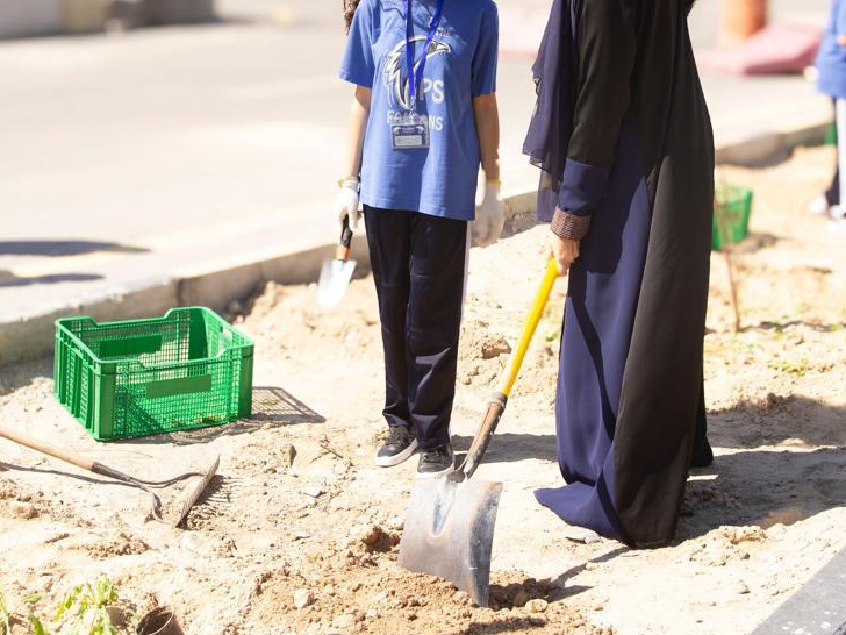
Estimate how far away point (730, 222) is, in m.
7.902
